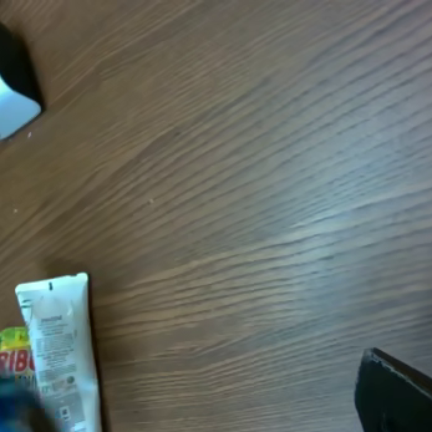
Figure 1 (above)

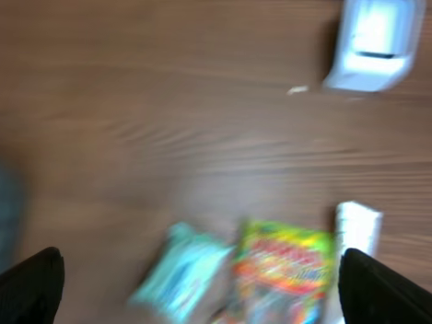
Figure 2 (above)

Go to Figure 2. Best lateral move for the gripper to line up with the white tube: right.
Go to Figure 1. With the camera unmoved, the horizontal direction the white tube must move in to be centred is right.
